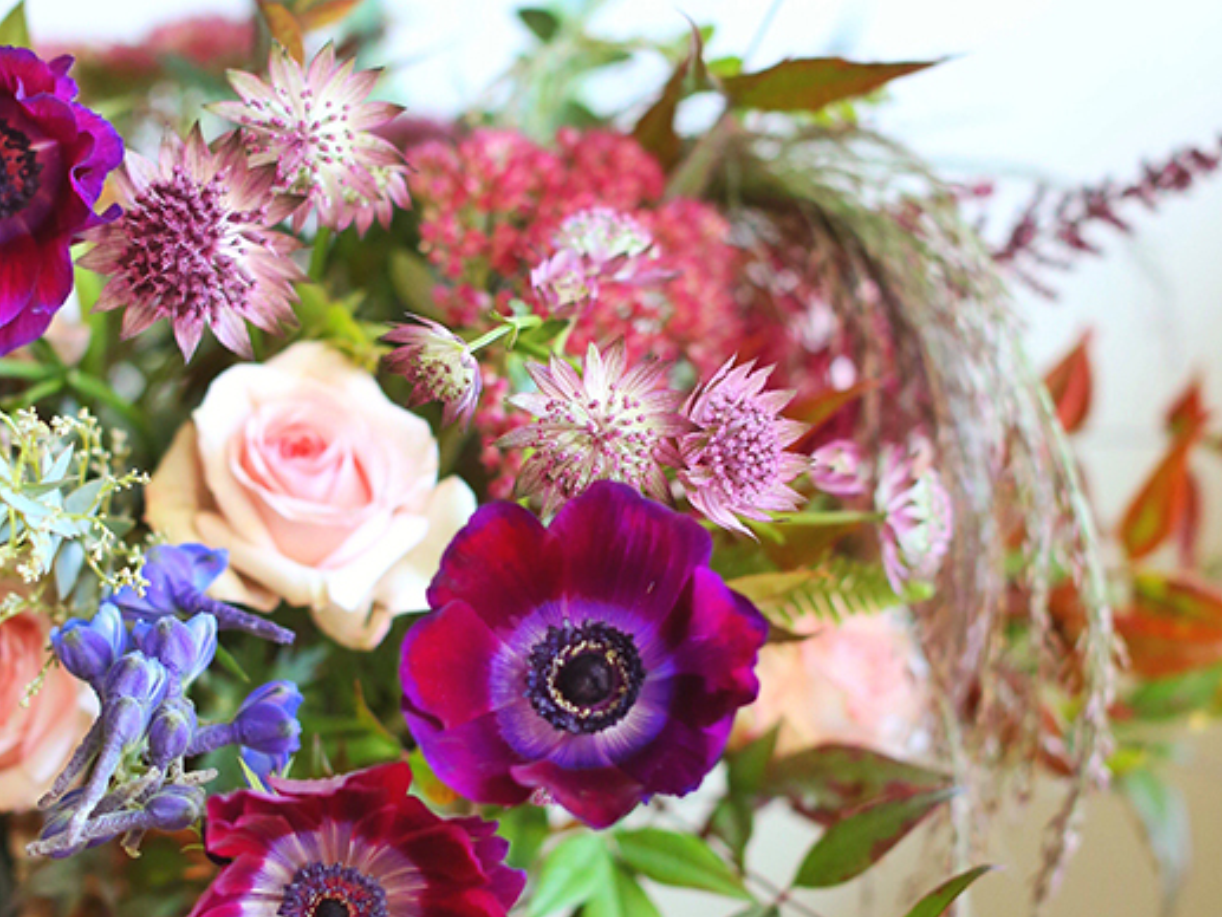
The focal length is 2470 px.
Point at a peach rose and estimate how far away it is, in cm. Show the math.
Position in the image: (310, 492)
Opposite edges: (192, 417), (433, 570)
Span in pixels = √((433 − 192)² + (570 − 417)²) = 285 px
Real span ≈ 5.7 cm
Distance from the camera = focal length × real span / span in pixels = 2470 × 5.7 / 285 = 49.4 cm
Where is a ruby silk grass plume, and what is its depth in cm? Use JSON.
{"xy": [982, 469], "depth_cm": 57.0}
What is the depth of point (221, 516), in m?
0.500
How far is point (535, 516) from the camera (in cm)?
43.8
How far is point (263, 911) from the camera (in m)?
0.442
